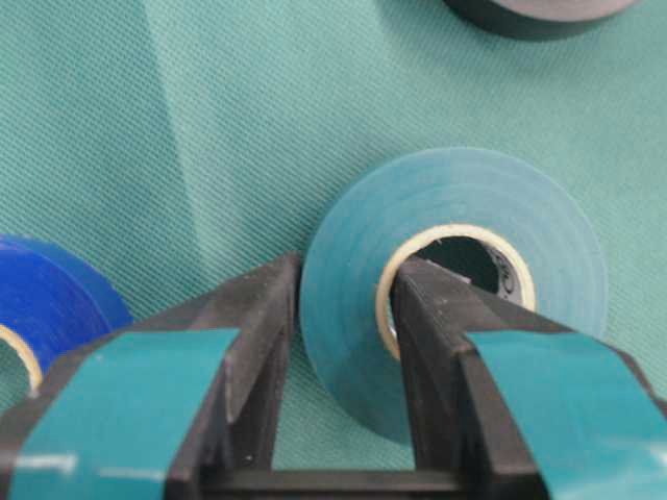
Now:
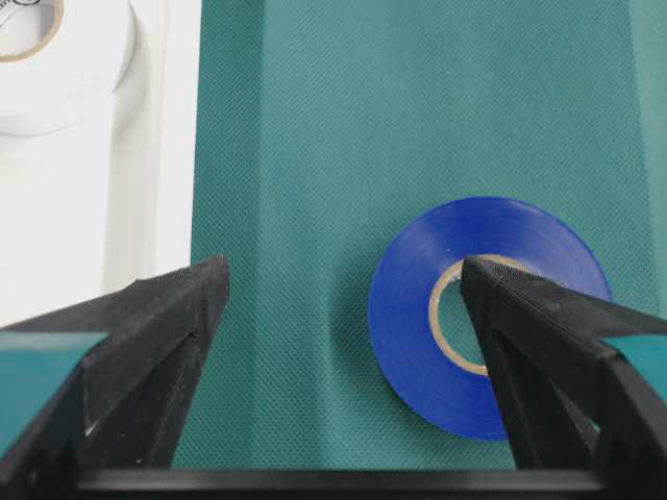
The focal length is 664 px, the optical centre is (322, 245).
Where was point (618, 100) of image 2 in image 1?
[131, 51]
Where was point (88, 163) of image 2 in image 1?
out of view
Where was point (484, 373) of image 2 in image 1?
moved
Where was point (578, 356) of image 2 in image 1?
on the gripper
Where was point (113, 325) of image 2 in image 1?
on the gripper
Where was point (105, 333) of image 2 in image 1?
on the gripper
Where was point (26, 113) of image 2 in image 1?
out of view
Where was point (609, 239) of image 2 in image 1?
[144, 244]
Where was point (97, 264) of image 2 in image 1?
out of view
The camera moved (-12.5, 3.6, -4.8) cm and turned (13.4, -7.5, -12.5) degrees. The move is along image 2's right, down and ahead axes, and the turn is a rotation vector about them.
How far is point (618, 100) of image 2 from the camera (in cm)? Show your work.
In image 1: (131, 51)
Lens distortion: small
Without the rotation = (131, 51) rotated by (-13.4, 7.5, 12.5) degrees = (255, 189)
Shift in x = 255 - 618 = -363 px
Pixels from centre = 255 - 322 = -67 px
Depth = (focal length × move right - pixels from centre × move ahead) / shift = (664 × (-12.5) - (-67) × (-4.8)) / (-363) = (-8300 - 321.6) / (-363) = -8621.6 / (-363) = 23.8 cm
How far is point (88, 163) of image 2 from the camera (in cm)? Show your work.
In image 1: out of view, so can't triangulate
Estimated depth ≈ 24.0 cm
